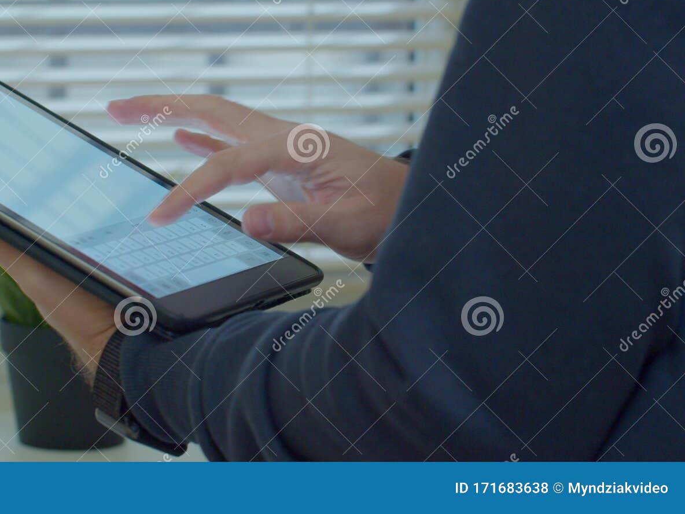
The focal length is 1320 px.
- Say the depth of the tablet.
(1) 33.5 cm
(2) 70.7 cm
- 2
- Of the two, the black watch strap and the black plant pot, which one is farther back?
(1) the black watch strap
(2) the black plant pot
- 2
- Which is farther away in this picture, the surface at <94, 108> or the surface at <126, 323>?
(1) the surface at <94, 108>
(2) the surface at <126, 323>
- 1
- which one closer to camera, the surface at <92, 153> or the surface at <437, 366>?
(1) the surface at <437, 366>
(2) the surface at <92, 153>
- 1
- Could you tell me how far apart the black watch strap at <117, 401> and the tablet screen at <66, 186> really are?
(1) 26.9 cm
(2) 12.8 cm
- 2
- How far does the camera sit from the tablet screen?
(1) 129.9 cm
(2) 71.8 cm
- 2
